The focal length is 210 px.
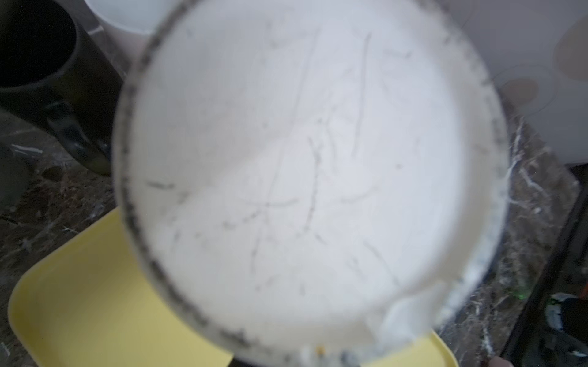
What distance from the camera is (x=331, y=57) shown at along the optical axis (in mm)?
47

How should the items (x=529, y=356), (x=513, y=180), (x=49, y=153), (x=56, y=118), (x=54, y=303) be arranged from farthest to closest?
(x=513, y=180)
(x=529, y=356)
(x=49, y=153)
(x=54, y=303)
(x=56, y=118)

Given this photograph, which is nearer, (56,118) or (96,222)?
(56,118)

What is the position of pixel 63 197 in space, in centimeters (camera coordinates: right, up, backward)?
(-22.8, -1.2, -20.4)

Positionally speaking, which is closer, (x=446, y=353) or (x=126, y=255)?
(x=126, y=255)

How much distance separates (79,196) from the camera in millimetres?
207

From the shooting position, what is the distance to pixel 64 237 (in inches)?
7.76

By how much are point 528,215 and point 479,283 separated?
0.160 m

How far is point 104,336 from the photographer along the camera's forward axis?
0.183 metres

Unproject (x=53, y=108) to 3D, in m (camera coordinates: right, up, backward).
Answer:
(-0.171, 0.051, -0.147)

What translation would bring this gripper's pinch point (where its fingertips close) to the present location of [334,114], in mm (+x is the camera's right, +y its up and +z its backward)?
(10, 65, 48)

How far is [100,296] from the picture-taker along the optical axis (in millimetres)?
189

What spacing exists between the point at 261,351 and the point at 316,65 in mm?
59

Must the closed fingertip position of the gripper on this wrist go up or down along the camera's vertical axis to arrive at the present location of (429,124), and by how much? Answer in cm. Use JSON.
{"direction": "up", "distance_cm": 6.3}

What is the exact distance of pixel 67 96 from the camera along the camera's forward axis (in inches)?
5.90

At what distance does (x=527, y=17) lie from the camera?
368mm

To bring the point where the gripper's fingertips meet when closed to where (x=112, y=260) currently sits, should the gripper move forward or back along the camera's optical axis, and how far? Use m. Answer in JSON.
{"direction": "forward", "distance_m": 0.104}

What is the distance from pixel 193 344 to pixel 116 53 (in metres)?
0.318

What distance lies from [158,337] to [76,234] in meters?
0.123

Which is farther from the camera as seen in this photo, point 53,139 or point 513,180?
point 513,180

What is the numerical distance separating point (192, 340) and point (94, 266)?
4.45 inches

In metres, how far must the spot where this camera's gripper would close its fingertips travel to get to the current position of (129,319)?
0.190

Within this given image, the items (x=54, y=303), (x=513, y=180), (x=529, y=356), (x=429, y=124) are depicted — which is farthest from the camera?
(x=513, y=180)

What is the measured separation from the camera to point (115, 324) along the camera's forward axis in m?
0.187

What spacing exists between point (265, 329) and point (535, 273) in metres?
0.457

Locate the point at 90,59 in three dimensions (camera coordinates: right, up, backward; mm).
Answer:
(-154, 90, -157)

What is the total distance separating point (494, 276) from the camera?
11.24 inches
